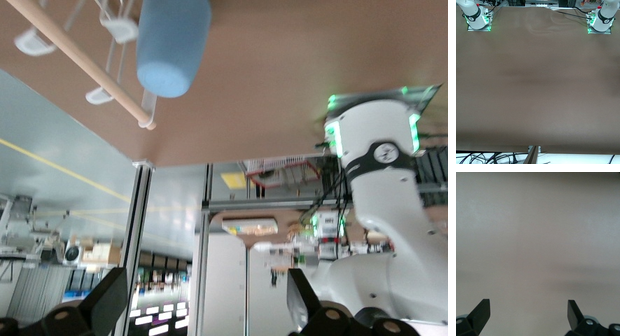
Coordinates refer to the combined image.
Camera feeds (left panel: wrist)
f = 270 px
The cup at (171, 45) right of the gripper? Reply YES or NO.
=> NO
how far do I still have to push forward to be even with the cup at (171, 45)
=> About 11 cm
